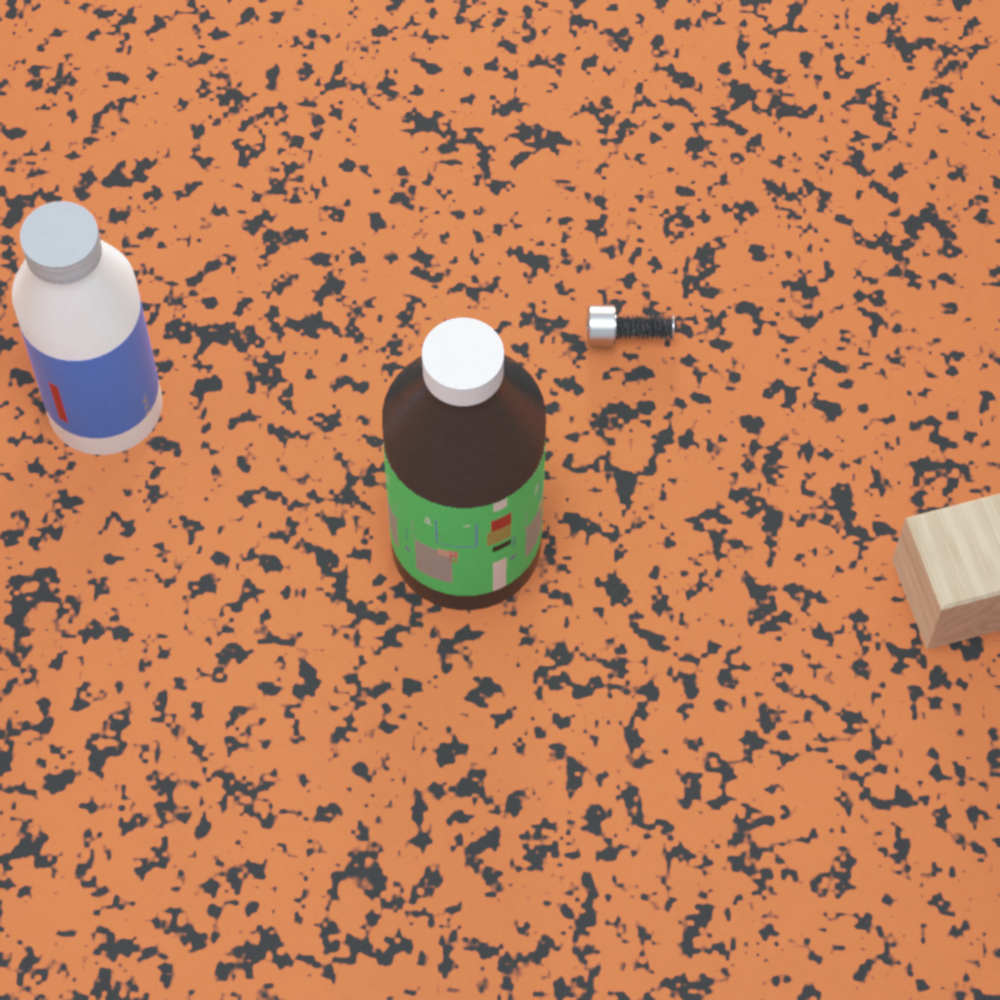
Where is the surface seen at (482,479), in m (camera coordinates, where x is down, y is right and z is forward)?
(-0.008, -0.007, 1.002)

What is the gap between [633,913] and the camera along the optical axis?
1.045m

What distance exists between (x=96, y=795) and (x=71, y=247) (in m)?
0.221

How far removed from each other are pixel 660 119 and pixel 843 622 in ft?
0.856

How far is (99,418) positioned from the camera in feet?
3.629

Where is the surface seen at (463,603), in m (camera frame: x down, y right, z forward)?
(0.043, -0.015, 1.097)

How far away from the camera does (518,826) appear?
1.061 metres

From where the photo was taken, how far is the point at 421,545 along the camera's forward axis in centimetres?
105.9

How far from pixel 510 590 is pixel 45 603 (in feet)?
0.635

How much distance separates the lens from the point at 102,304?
1044 mm

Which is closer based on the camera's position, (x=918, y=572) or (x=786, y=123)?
(x=918, y=572)

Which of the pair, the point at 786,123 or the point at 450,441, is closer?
the point at 450,441

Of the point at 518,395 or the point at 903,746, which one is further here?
the point at 903,746

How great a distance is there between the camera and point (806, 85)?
1.222 metres

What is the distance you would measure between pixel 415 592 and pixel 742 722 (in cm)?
14.6

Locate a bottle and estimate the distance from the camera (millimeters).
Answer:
[85,332], 1048 millimeters

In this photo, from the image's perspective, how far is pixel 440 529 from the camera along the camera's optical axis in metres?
1.037

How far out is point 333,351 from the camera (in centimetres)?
115.8
